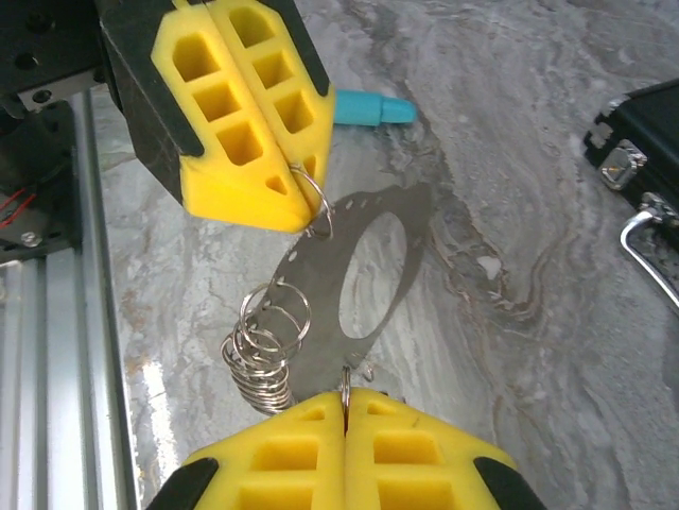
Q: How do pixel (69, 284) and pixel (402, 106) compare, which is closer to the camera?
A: Pixel (69, 284)
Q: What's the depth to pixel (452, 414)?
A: 27.7 centimetres
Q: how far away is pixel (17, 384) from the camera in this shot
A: 29.3 centimetres
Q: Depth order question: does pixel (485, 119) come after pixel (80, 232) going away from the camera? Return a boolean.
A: True
